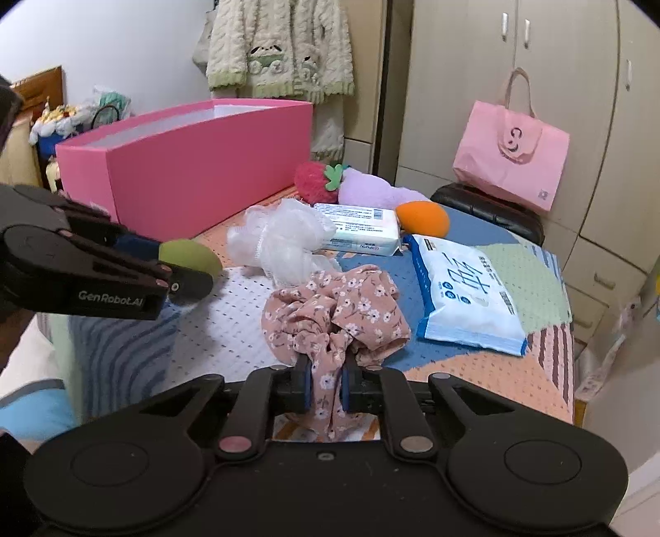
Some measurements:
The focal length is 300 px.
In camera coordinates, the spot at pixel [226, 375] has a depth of 15.7 centimetres.
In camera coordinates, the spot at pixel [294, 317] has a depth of 14.0 centimetres.
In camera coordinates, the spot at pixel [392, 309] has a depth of 14.1 centimetres.
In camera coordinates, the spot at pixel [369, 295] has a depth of 14.3 centimetres.
